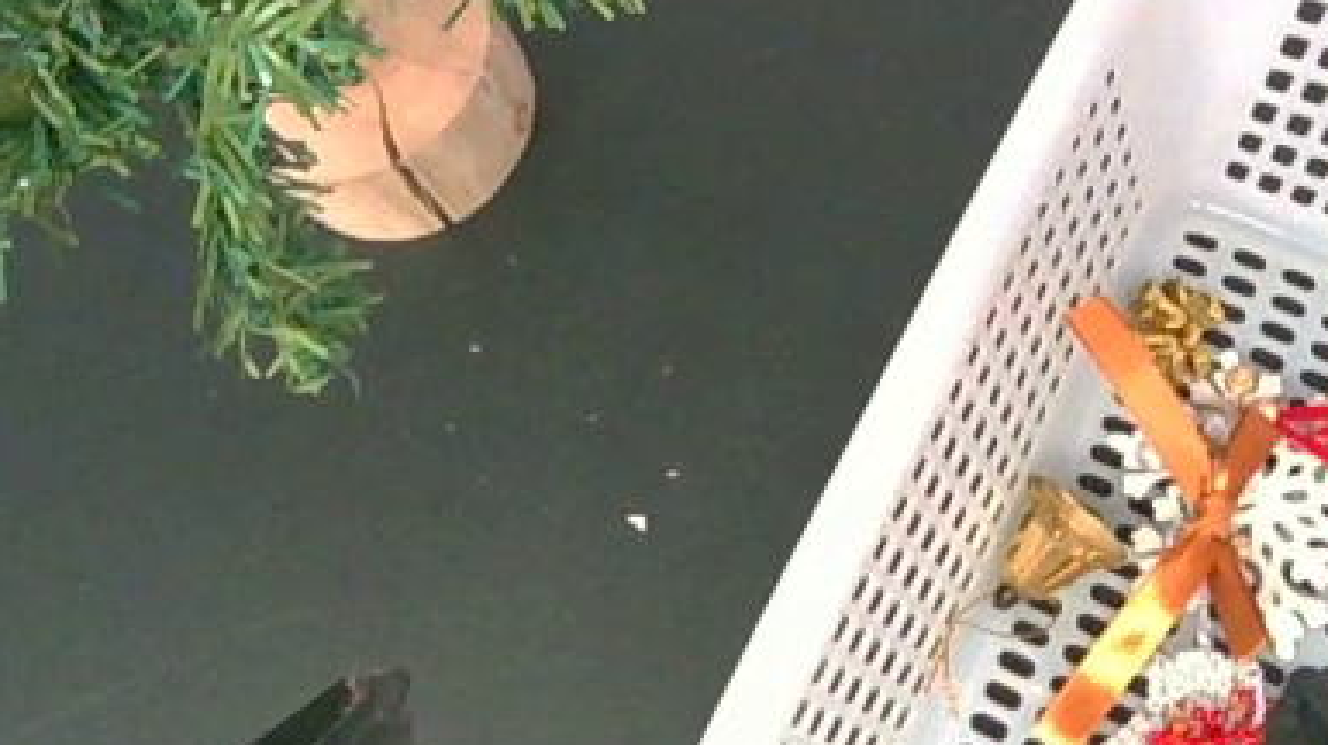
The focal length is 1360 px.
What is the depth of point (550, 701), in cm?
39.9
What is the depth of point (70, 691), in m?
0.413
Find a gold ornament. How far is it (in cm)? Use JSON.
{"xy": [1174, 312], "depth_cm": 41.1}
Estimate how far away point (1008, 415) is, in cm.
36.6
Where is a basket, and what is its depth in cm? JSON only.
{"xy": [1295, 115], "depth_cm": 38.4}
